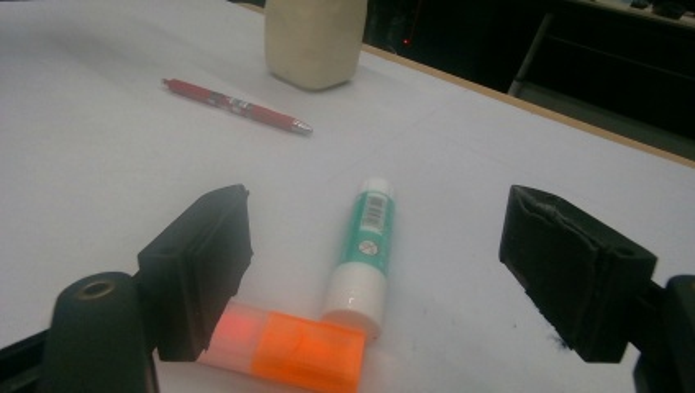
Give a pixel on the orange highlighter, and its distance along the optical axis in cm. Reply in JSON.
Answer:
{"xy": [286, 347], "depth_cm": 13.1}

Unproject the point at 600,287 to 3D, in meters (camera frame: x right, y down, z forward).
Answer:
(0.047, 0.017, 0.066)

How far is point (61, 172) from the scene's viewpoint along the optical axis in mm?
213

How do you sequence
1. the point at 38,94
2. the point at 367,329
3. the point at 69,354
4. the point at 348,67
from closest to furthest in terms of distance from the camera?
the point at 69,354 < the point at 367,329 < the point at 38,94 < the point at 348,67

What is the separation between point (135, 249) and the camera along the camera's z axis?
0.579 feet

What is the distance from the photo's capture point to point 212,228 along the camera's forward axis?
0.074m

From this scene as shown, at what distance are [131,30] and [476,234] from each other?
1.501ft

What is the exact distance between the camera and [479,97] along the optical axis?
426mm

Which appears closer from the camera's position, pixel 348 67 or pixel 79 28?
pixel 348 67

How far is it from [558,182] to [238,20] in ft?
1.574

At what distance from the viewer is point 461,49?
1632 millimetres

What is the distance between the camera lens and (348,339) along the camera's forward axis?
136 mm

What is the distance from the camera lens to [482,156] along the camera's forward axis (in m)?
0.309

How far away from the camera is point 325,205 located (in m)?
0.225

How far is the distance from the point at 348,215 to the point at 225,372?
0.112 meters

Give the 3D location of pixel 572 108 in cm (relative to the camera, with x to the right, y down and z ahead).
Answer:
(93.4, -36.2, 146.3)

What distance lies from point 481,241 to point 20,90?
36.4cm

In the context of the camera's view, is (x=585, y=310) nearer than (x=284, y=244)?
Yes
